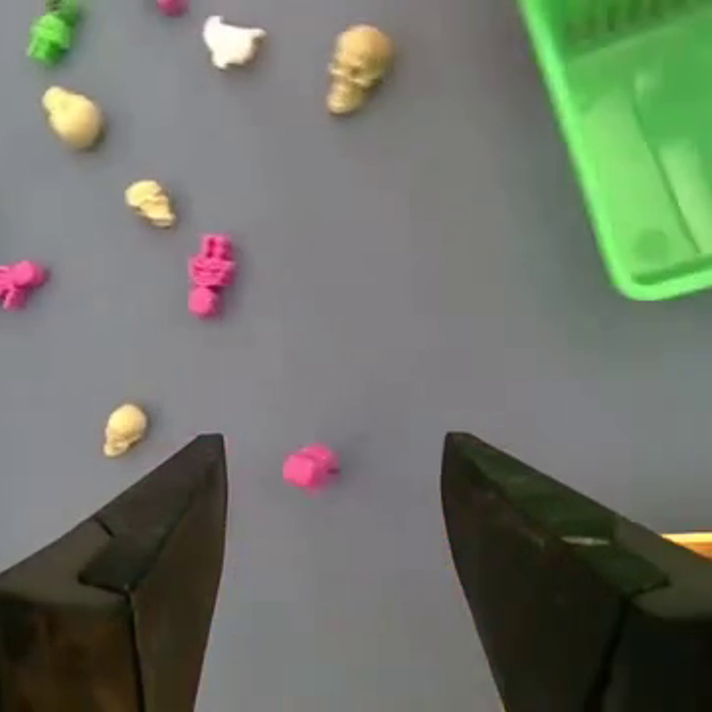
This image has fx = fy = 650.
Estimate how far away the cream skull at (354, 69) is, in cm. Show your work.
True size: about 2.0 cm
Endpoints: (330, 63), (380, 77)
Apparent size = sqrt((380 - 330)^2 + (77 - 63)^2) = 52 px
Distance from the camera = focal length * true size / apparent size = 650 * 2.0 / 52 = 25.0 cm
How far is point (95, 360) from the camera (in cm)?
29.5
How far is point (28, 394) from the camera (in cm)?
30.6
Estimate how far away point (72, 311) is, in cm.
30.2
